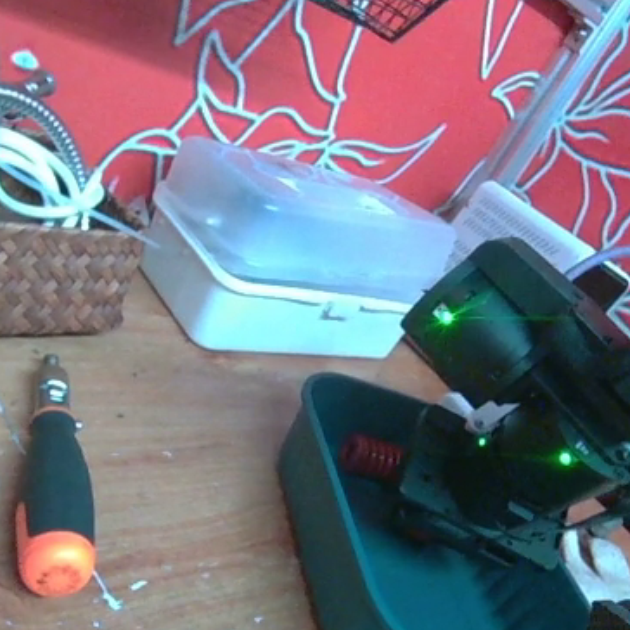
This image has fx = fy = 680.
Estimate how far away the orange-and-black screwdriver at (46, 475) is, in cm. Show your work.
True size ≈ 3.4 cm
Endpoints: (21, 475), (90, 475)
Size in pixels = 90 − 21 = 69 px
Depth = focal length × true size ÷ size in pixels = 680 × 3.4 ÷ 69 = 33.5 cm
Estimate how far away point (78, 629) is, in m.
0.314
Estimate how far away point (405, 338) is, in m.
0.780
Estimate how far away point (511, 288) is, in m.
0.305
